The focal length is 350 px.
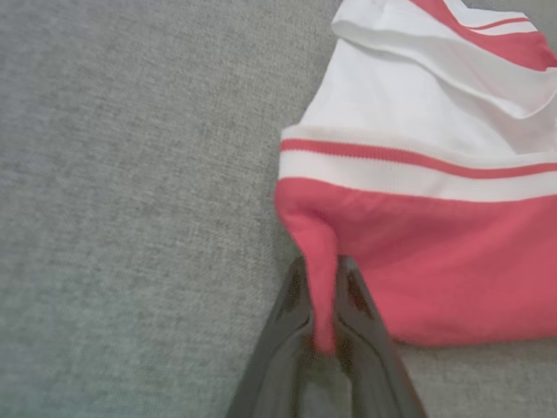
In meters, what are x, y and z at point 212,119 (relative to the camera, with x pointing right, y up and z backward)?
(-0.020, 0.028, -0.115)

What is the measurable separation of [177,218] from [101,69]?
2.10 inches

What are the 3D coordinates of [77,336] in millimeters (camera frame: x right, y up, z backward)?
(-41, -26, -75)

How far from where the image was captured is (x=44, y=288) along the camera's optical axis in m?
0.077

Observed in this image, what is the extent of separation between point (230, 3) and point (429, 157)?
0.105 meters

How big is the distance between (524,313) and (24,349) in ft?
0.428

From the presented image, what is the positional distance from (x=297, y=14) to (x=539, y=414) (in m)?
0.185

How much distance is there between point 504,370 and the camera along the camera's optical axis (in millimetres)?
100

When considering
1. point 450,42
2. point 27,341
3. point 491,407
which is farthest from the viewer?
point 450,42

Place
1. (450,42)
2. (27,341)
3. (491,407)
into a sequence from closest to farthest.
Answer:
1. (27,341)
2. (491,407)
3. (450,42)

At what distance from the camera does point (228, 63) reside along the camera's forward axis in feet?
0.432

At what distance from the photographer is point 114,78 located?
0.111 m

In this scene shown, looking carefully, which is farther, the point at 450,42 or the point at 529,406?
the point at 450,42

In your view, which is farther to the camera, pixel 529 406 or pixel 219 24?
pixel 219 24

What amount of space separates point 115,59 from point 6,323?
8.1 centimetres

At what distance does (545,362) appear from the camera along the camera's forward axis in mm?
106

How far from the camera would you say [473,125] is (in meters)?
0.130

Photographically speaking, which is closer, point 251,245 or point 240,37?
point 251,245

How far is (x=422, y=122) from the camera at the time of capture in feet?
0.395

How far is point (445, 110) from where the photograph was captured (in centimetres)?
12.7

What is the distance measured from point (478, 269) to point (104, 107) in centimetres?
12.0

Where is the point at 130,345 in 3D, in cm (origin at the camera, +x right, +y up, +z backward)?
(-3.1, -2.9, -7.6)

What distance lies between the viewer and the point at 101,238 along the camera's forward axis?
8.6 cm
